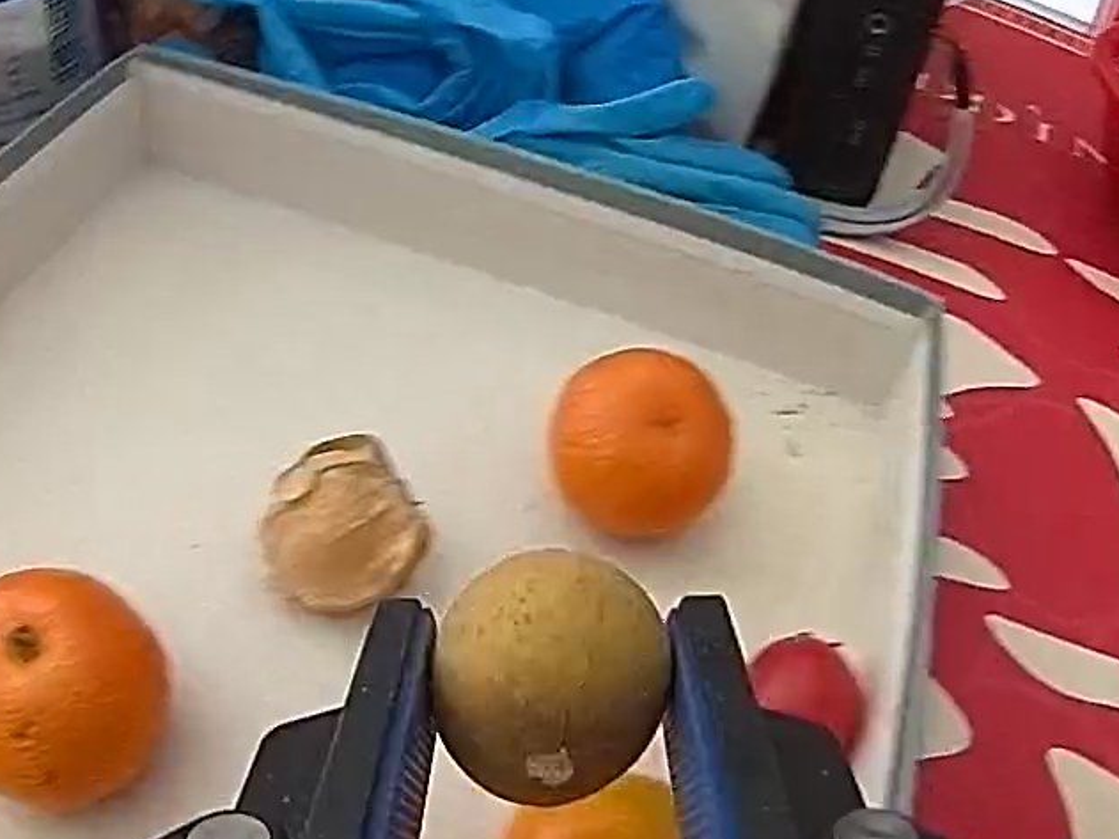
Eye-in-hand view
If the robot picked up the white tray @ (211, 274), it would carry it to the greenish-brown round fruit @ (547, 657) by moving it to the right in the frame.
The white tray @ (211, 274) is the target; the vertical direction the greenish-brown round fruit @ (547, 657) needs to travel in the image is up.
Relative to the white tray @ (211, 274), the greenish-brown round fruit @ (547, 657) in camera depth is closer.
